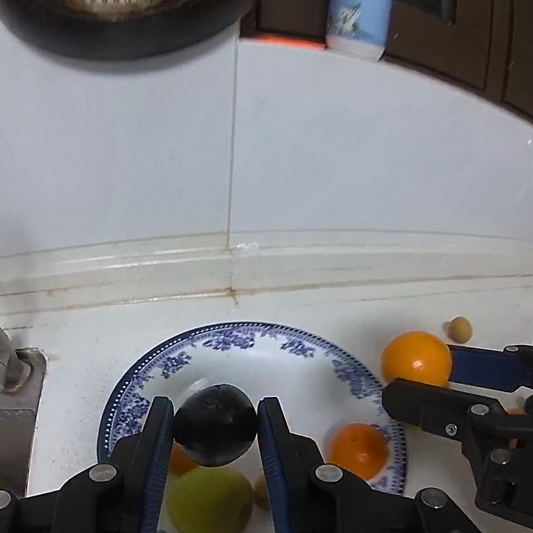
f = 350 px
Can you estimate how wide the dark fruit @ (217, 423) actually is in mm? Use a full sentence. The width of the dark fruit @ (217, 423) is 28 mm.
Is the blue-patterned plate @ (326, 389) nearer to the camera than the dark fruit @ (217, 423), or the other way round? Use a full sentence. Between the dark fruit @ (217, 423) and the blue-patterned plate @ (326, 389), the one that comes first in depth is the dark fruit.
